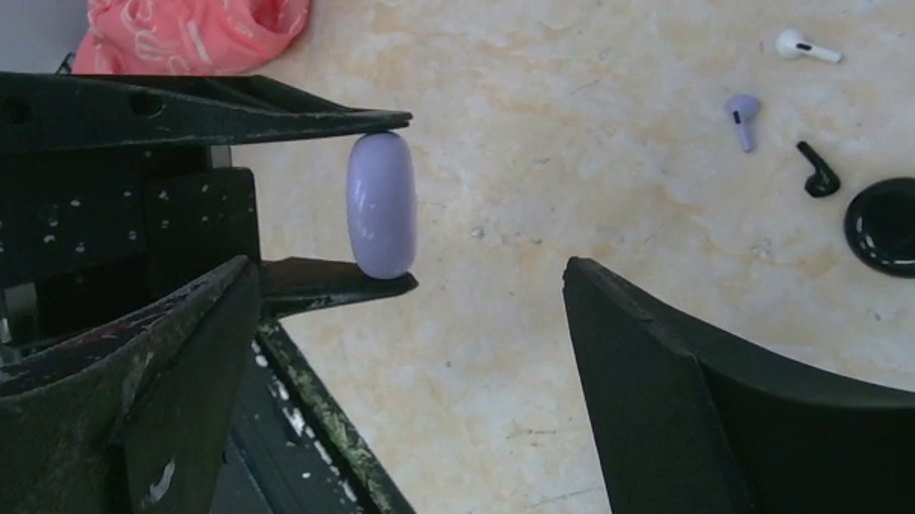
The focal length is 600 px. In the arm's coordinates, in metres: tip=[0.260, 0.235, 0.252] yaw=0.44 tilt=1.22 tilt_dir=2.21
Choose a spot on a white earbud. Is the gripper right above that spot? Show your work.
White earbud: at (791, 44)
Going straight down, the gripper lands at: (611, 326)
Gap right in the image ~ 0.115 m
Gap up in the image ~ 0.147 m
Image right, in the arm's axes = (cos(yaw), sin(yaw)) = (cos(0.44), sin(0.44)) = (0.905, 0.426)
Image up, in the arm's axes = (-sin(yaw), cos(yaw)) = (-0.426, 0.905)
Move = gap right * image right + gap up * image up = 0.115 * (0.905, 0.426) + 0.147 * (-0.426, 0.905) = (0.041, 0.182) m
Goal = tip + move = (0.260, 0.235) + (0.041, 0.182) = (0.301, 0.417) m
Distance to move = sqrt(0.041**2 + 0.182**2) = 0.187 m
Lined up (within 0.02 m)? 0.187 >= 0.02, so no
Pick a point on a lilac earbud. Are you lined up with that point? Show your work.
Lilac earbud: at (741, 106)
Going straight down, the gripper lands at: (611, 326)
Gap right in the image ~ 0.086 m
Gap up in the image ~ 0.117 m
Image right, in the arm's axes = (cos(yaw), sin(yaw)) = (cos(0.44), sin(0.44)) = (0.905, 0.426)
Image up, in the arm's axes = (-sin(yaw), cos(yaw)) = (-0.426, 0.905)
Move = gap right * image right + gap up * image up = 0.086 * (0.905, 0.426) + 0.117 * (-0.426, 0.905) = (0.028, 0.143) m
Goal = tip + move = (0.260, 0.235) + (0.028, 0.143) = (0.288, 0.378) m
Distance to move = sqrt(0.028**2 + 0.143**2) = 0.146 m
Lined up (within 0.02 m)? 0.146 >= 0.02, so no
